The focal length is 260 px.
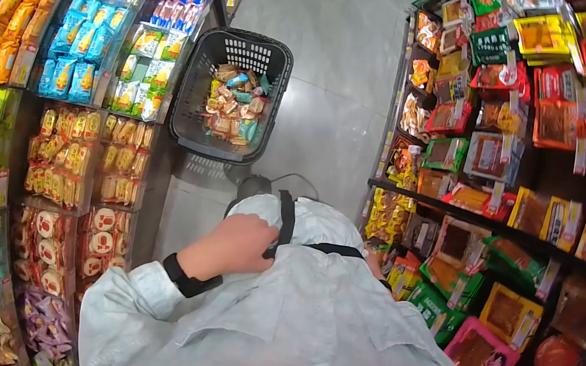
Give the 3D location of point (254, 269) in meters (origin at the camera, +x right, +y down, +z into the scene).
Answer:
(-0.061, 0.138, 0.402)

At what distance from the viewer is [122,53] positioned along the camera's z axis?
60.4 centimetres

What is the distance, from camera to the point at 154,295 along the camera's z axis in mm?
304

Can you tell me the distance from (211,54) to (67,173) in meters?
0.772

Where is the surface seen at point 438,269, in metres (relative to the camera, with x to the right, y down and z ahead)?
(0.604, 0.330, 0.918)

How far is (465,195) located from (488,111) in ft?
1.188

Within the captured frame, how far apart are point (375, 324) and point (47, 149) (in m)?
0.848

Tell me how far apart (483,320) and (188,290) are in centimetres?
92.6

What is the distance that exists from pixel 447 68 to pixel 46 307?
1996mm

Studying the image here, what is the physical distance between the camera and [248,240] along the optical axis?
0.392 meters

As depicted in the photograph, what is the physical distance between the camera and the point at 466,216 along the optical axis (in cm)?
82.1

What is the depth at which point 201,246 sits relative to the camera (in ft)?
1.175

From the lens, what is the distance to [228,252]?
37.2 centimetres

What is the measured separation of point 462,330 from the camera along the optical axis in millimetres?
677

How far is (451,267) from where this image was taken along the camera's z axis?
0.868 m

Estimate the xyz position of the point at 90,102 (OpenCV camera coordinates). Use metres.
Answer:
(-0.491, -0.221, 0.491)

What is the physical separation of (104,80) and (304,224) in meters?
0.625

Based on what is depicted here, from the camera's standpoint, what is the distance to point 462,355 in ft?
2.026
